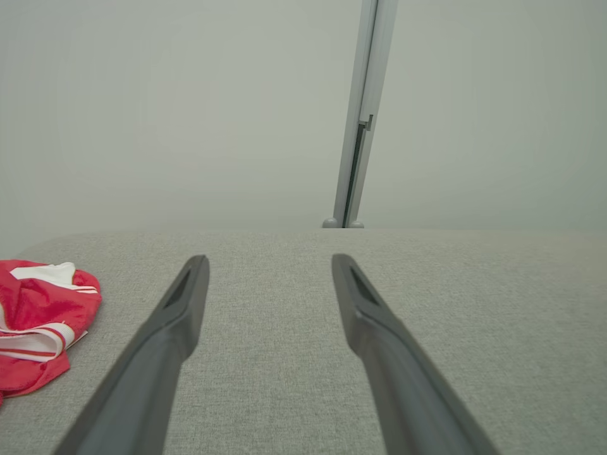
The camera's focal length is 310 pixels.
The distance between the lens and the spot at pixel [217, 424] is 20.2 centimetres.
The distance separating the spot at pixel [494, 230] and the spot at pixel [169, 356] is roughly 60.5 centimetres.
Comparing how far the spot at pixel [304, 138] and the spot at pixel [169, 356] are from the camera, the nearer is the spot at pixel [169, 356].
